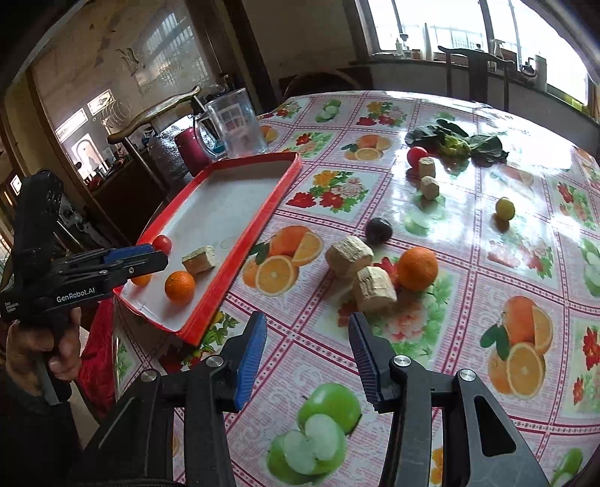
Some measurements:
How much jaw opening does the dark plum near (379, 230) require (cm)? 2.5 cm
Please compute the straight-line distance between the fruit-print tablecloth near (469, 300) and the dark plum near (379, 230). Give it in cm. 10.4 cm
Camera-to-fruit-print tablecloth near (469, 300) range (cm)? 15.6 cm
